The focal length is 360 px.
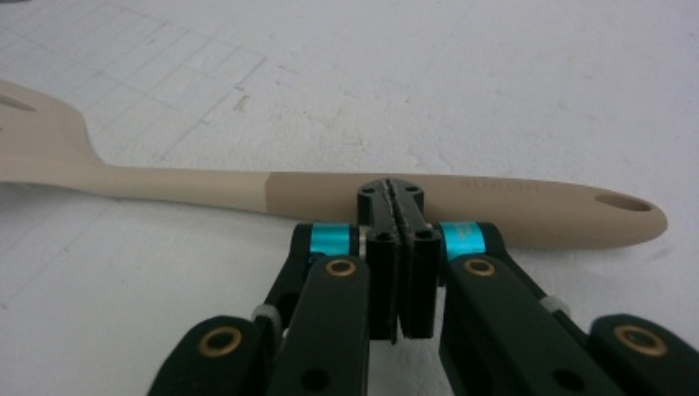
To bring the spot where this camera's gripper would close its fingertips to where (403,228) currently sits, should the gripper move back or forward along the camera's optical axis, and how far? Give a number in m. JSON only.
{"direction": "back", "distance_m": 0.034}

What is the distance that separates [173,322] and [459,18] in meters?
0.18

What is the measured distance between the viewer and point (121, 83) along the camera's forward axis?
0.18m

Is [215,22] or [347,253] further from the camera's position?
[215,22]

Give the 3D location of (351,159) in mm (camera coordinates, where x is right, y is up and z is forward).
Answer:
(1, 15, 139)

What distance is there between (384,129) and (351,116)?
1.6 cm

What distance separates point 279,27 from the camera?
19.3 centimetres

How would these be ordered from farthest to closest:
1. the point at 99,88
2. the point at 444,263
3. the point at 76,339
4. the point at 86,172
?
the point at 99,88 → the point at 86,172 → the point at 76,339 → the point at 444,263

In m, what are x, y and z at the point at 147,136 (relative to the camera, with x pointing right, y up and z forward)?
(-0.089, 0.027, 0.158)

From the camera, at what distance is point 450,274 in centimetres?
6.7

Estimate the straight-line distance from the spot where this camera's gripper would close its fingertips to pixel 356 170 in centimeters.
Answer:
2.9

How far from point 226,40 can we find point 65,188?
0.346 feet

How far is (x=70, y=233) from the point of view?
134 millimetres

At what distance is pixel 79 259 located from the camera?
127mm

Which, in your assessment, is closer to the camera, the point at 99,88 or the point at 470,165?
the point at 470,165

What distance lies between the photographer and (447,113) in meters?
0.15

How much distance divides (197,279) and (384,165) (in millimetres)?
77

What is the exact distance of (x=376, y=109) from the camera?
0.15 metres

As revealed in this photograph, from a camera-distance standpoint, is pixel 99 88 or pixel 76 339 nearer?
pixel 76 339

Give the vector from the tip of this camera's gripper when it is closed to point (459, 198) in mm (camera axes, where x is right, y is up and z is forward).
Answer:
(21, 6, -14)

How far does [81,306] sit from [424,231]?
0.381ft

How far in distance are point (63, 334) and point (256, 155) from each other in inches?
3.40

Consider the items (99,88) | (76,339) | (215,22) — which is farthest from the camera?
(215,22)

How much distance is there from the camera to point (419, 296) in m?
0.07

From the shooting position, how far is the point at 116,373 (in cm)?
10.5

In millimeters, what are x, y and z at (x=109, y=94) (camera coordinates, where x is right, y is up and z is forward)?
(-119, 51, 176)

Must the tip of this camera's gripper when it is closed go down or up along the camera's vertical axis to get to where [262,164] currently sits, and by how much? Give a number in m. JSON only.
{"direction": "up", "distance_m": 0.020}
